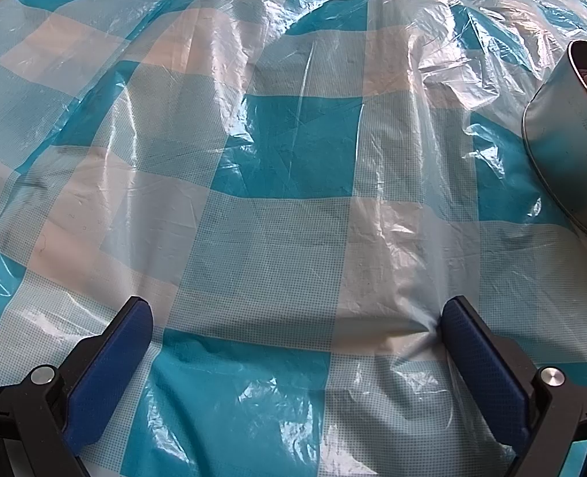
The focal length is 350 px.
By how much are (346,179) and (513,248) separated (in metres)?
0.069

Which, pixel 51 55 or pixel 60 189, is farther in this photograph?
pixel 51 55

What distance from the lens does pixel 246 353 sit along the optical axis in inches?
4.14

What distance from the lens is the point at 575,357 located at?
0.092m

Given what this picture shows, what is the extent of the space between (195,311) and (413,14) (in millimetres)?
197

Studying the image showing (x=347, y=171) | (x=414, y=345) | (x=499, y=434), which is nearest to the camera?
(x=499, y=434)

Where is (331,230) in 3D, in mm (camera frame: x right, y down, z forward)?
(13, -3, 120)

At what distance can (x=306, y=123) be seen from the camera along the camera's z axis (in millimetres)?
144

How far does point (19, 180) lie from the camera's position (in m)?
0.107

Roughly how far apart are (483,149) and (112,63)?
0.599 feet

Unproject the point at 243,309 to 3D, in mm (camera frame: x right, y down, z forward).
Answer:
(-15, 22, 108)

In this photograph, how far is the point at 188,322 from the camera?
0.109 metres

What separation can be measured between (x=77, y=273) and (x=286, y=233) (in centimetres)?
7.2

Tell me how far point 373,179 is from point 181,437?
10.7 centimetres

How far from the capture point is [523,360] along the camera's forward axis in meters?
0.073

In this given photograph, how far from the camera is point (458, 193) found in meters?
0.126

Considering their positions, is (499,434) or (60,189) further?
(60,189)

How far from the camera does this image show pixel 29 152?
0.379 feet

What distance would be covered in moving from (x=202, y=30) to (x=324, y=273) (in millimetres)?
142

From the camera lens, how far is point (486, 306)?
0.358 ft

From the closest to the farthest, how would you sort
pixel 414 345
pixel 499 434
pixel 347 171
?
pixel 499 434 → pixel 414 345 → pixel 347 171

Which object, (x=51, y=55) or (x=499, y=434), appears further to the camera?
(x=51, y=55)

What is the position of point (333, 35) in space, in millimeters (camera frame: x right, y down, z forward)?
(22, -109, 169)
